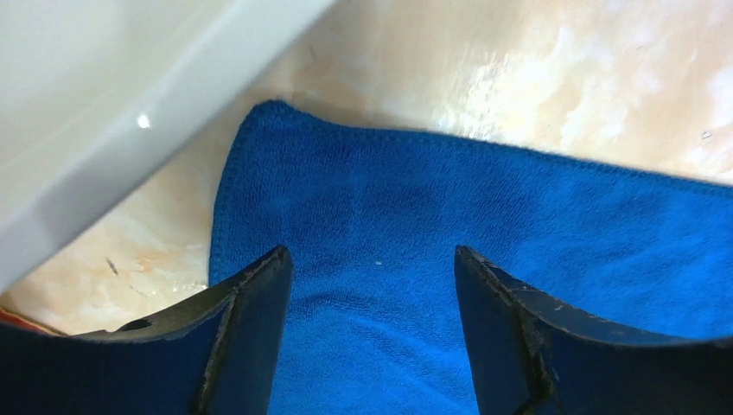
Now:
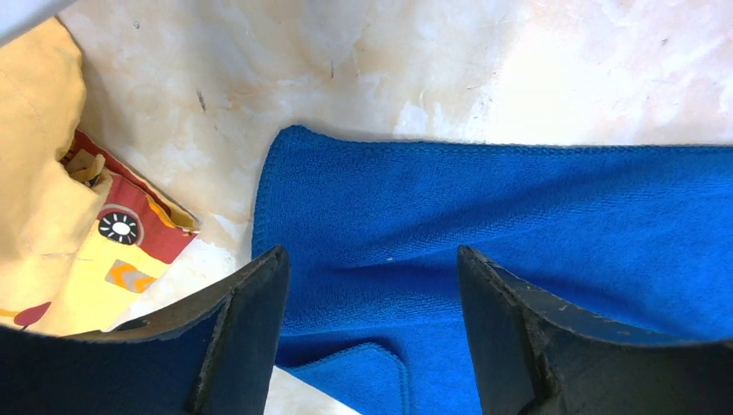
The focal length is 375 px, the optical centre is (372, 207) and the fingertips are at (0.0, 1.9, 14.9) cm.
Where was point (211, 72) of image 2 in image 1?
[117, 243]
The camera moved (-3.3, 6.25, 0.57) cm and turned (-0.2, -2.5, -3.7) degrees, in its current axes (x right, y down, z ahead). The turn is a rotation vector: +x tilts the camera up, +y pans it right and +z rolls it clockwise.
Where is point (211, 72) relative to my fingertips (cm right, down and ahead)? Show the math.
In image 1: (117, 243)
Lens distortion: small
Corrected for the turn = (117, 243) rotated by (0.2, 2.5, 3.7) degrees = (139, 225)
Parallax in y = 225 − 72 = 153 px
Pixels from centre = 225 − 207 = 18 px
Depth = (focal length × move down − pixels from centre × move ahead) / parallax = (375 × 6.25 − 18 × 0.57) / 153 = (2343.75 − 10.26) / 153 = 2333.49 / 153 = 15.3 cm
Right of the camera = (x − centre x) × depth / focal length = (211 − 372) × 15.3 / 375 = -6.6 cm
Down from the camera = (y − centre y) × depth / focal length = (72 − 207) × 15.3 / 375 = -5.5 cm
Offset = (right, down, depth) − fingertips = (-6.6, -5.5, 15.3) − (0.0, 1.9, 14.9) = (-6.6, -7.4, 0.4) cm
Is that point where the fingertips would close? no
